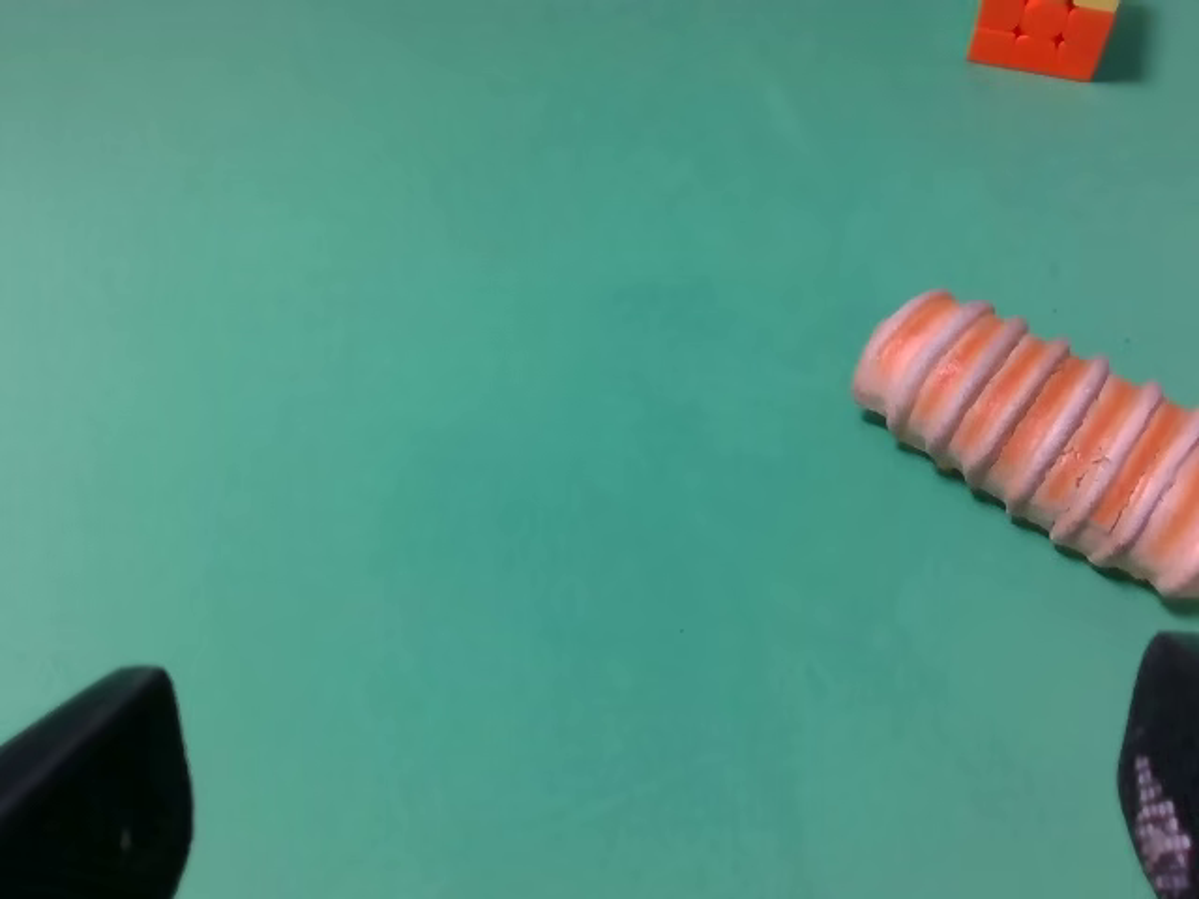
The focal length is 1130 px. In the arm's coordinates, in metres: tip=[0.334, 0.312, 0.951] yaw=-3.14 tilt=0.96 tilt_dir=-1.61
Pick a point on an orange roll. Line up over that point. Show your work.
Orange roll: at (1040, 437)
Spot straight below the gripper: below the picture
Offset right in the picture ≈ 0.146 m
Offset up in the picture ≈ 0.160 m
Picture right, in the arm's axes = (cos(yaw), sin(yaw)) = (cos(-3.14), sin(-3.14)) = (-1.000, -0.002)
Picture up, in the arm's axes = (-sin(yaw), cos(yaw)) = (0.002, -1.000)
Move = offset right × picture right + offset up × picture up = 0.146 × (-1.000, -0.002) + 0.160 × (0.002, -1.000) = (-0.146, -0.160) m
Target = tip + move = (0.334, 0.312) + (-0.146, -0.160) = (0.188, 0.152) m
Distance to move = √((-0.146)² + (-0.160)²) = 0.217 m
Lined up before the move (within 0.02 m)? 0.217 ≥ 0.02, so no
